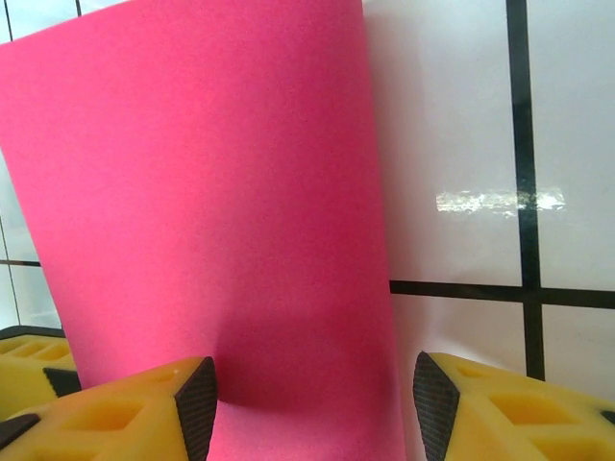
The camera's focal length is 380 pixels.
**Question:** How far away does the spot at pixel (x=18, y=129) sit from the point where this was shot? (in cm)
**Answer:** 9.5

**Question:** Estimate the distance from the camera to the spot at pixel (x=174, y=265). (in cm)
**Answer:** 9.5

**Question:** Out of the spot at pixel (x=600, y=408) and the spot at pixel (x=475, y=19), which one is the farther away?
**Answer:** spot at pixel (x=475, y=19)

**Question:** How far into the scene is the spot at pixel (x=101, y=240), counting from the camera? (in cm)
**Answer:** 9.9

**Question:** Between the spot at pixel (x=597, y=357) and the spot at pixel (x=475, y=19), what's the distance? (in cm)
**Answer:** 8.2

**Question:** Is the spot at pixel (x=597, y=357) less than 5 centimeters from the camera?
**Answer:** No.

